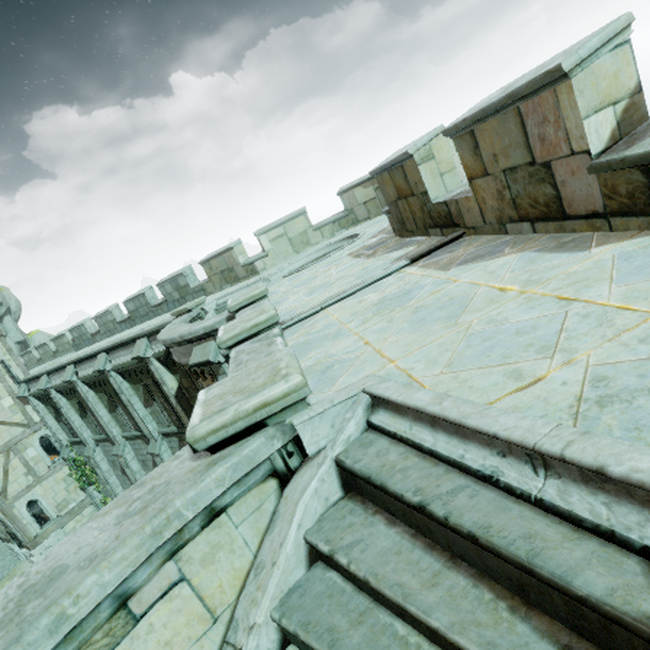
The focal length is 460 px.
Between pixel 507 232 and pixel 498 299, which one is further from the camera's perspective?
pixel 507 232

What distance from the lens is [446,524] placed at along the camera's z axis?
2.10 metres

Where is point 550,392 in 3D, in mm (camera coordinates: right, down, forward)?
(1149, 349, 2358)

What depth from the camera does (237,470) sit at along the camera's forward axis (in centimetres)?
307

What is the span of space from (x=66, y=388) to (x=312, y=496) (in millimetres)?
25578

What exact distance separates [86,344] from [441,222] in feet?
89.6

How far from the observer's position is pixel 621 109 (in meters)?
4.00

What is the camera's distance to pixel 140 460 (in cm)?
2361

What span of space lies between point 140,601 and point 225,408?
4.22 ft

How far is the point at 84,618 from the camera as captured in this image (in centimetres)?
244

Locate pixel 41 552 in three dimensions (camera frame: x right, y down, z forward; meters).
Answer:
(-16.59, 13.32, 26.15)

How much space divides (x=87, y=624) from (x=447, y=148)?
741 centimetres

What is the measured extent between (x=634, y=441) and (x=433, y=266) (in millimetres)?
4510

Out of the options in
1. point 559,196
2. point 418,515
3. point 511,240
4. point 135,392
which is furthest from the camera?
point 135,392

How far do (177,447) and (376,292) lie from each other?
1744cm

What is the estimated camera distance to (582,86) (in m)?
3.91

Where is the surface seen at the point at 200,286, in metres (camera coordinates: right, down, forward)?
(-5.47, -1.64, 20.56)

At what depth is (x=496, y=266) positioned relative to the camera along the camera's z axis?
4834 mm

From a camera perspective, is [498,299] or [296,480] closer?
[296,480]

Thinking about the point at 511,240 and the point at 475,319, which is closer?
the point at 475,319

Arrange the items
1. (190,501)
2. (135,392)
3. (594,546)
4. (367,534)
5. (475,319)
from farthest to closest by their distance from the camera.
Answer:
(135,392) → (475,319) → (190,501) → (367,534) → (594,546)

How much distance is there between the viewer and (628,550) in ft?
5.06

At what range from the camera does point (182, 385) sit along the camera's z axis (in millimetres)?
18400
